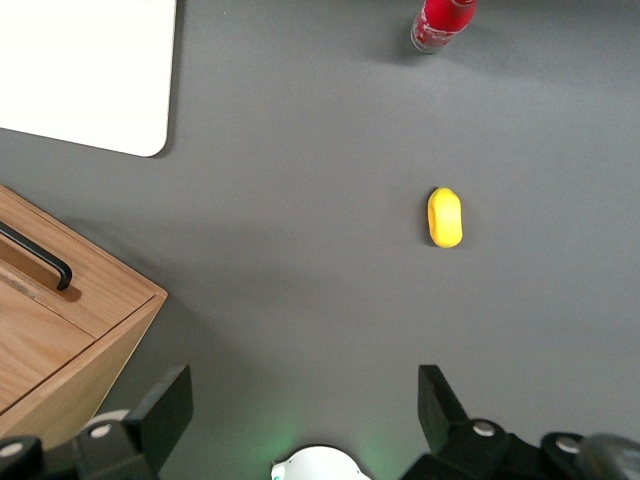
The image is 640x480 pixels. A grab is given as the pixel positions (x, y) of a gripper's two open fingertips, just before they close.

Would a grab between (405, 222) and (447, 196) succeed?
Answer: No

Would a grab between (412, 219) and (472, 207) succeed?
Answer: Yes

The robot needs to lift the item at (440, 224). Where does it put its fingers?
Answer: [[421, 218], [462, 213]]

